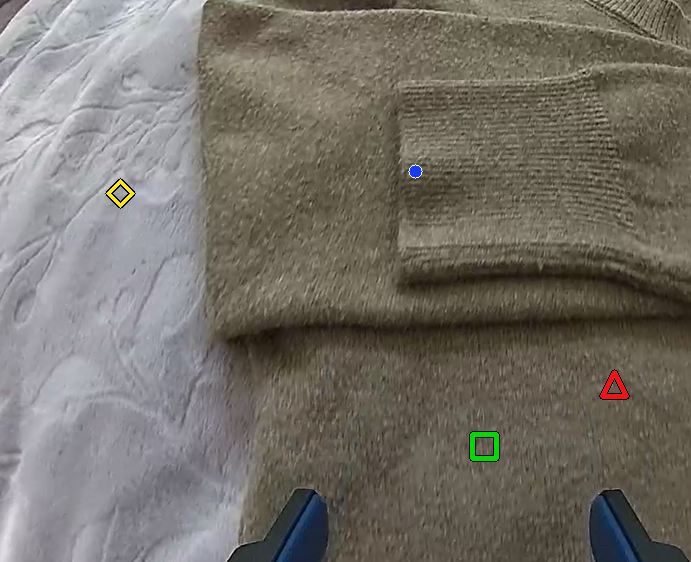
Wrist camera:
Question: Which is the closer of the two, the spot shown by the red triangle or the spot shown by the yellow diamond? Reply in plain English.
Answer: The spot shown by the red triangle is the nearer one.

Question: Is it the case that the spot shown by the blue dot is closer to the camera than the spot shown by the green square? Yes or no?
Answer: No.

